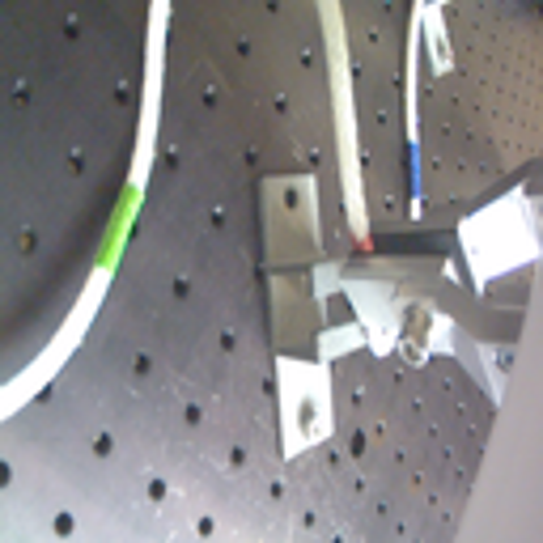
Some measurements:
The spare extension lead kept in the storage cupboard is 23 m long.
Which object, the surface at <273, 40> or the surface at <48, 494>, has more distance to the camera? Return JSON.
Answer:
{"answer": "surface at <273, 40>"}
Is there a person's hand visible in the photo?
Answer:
No, there is no hand in view.
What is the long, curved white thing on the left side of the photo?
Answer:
It looks like a white cable or tube with a coloured band around it.
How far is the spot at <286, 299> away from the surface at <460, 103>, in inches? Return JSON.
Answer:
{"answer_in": 7.8}
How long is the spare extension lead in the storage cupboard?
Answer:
23 m
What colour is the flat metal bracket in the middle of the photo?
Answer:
The bracket is silver-grey.
